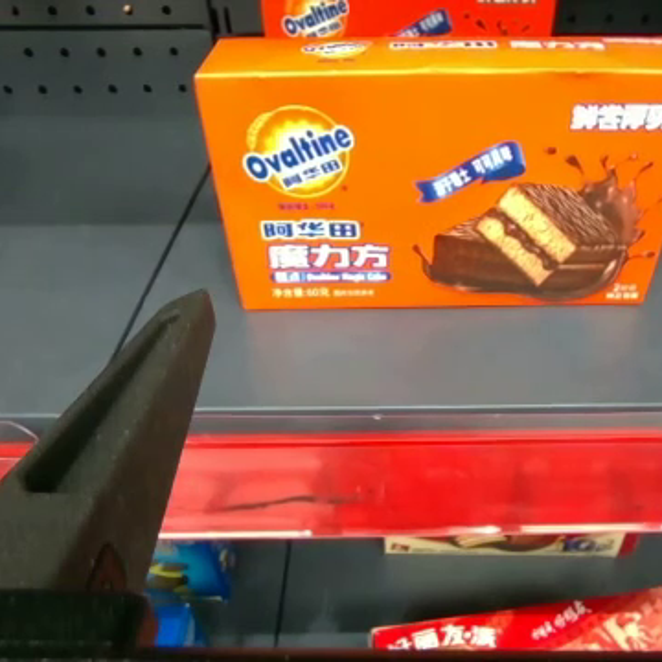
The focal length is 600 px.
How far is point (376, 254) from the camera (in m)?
0.256
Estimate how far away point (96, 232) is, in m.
0.322
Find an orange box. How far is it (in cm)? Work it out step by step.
Location: (451, 171)
Endpoints: (456, 42), (458, 306)
Size in the image = sqrt((458 - 456)**2 + (306 - 42)**2) = 264 px
Real size ~ 10.9 cm
Depth = focal length * real size / size in the image = 600 * 10.9 / 264 = 24.8 cm
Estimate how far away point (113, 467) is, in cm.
7.8
